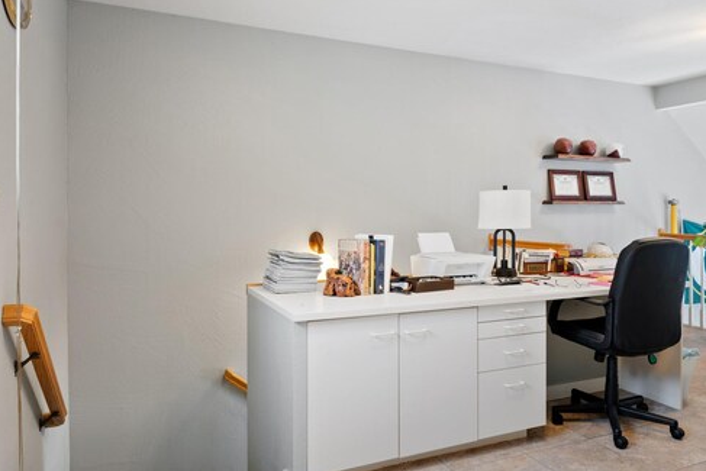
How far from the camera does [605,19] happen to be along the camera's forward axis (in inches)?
133

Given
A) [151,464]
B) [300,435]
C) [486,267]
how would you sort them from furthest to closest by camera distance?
[151,464] → [486,267] → [300,435]

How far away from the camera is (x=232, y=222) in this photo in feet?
11.8

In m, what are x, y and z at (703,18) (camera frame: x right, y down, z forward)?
(2.33, -1.44, 3.30)

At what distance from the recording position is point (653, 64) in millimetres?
4400

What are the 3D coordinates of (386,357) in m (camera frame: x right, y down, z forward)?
(0.15, 0.53, 2.31)

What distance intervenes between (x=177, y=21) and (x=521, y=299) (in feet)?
8.97

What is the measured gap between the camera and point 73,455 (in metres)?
3.28

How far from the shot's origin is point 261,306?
2.63m

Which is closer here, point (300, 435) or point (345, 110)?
point (300, 435)

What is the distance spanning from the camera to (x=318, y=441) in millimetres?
2216

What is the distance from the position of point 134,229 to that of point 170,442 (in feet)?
4.46

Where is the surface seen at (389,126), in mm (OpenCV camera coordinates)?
(286, -850, 4073)

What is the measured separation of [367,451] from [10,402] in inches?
52.0

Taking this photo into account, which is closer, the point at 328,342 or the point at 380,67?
the point at 328,342

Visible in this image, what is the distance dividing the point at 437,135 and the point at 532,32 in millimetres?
1058

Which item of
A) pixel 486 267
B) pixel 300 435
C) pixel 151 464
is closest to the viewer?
pixel 300 435

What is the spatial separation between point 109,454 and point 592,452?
2753 millimetres

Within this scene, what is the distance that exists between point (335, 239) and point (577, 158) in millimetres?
2431

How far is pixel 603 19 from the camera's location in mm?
3379

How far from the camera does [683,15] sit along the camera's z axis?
3270mm

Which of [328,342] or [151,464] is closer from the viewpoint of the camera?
[328,342]

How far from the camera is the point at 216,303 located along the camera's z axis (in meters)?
3.57
